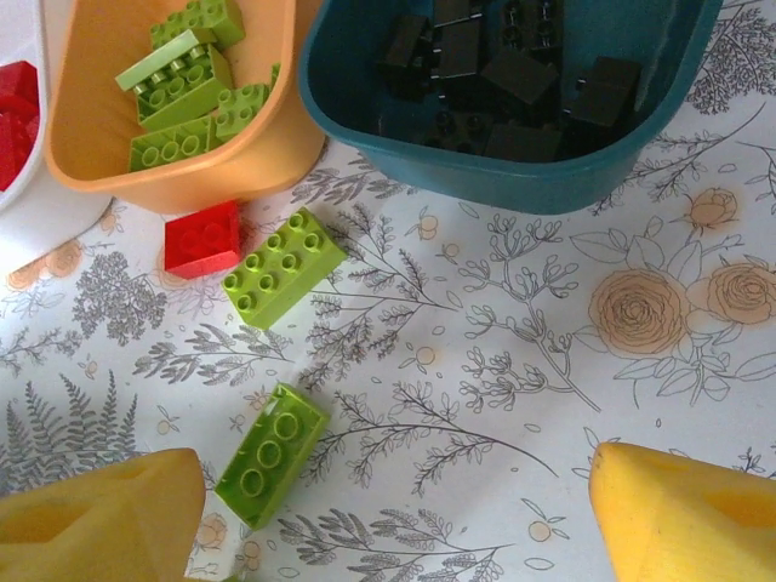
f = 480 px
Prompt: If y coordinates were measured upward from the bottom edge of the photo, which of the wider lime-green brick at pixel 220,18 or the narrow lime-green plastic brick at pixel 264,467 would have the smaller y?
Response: The narrow lime-green plastic brick.

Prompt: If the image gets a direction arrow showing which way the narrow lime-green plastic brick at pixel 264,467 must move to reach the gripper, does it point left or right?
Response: Right.

